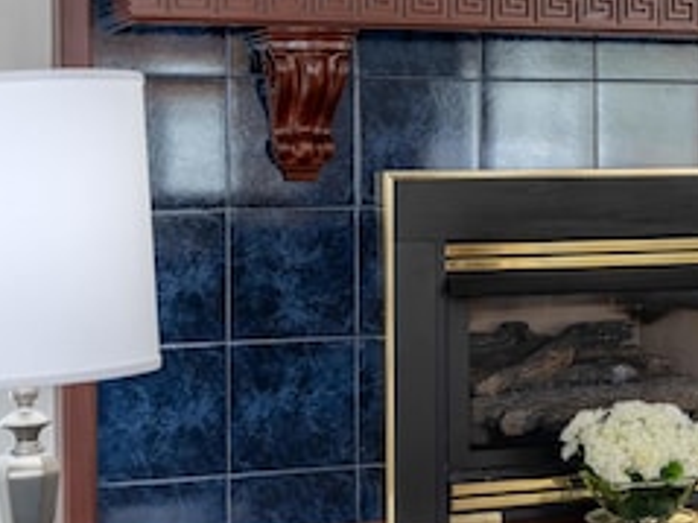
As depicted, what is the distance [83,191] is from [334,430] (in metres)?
1.83

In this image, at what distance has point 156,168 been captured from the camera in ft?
12.3

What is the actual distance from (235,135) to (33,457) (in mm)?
1569

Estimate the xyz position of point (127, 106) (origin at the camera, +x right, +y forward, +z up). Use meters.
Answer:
(-0.29, 2.23, 0.20)

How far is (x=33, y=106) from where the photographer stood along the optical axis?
6.99 ft

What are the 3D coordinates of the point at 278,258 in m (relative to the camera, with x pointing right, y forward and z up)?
(-0.15, 3.83, 0.01)

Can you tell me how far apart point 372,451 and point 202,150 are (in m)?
0.79

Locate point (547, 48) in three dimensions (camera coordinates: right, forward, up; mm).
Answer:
(467, 3942, 503)

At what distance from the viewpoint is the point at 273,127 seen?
374 cm

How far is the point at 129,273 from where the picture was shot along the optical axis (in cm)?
221

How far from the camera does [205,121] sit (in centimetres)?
378

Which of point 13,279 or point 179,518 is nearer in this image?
point 13,279

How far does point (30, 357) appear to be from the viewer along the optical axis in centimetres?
212

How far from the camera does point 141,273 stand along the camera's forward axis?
2.23 m

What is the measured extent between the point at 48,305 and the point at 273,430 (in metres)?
1.76

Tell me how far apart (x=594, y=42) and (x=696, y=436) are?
962 millimetres

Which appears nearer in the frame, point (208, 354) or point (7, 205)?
point (7, 205)

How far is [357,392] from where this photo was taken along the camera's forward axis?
390 cm

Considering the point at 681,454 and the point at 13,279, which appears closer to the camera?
the point at 13,279

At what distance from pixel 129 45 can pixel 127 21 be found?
0.18m

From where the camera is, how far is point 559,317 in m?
4.03
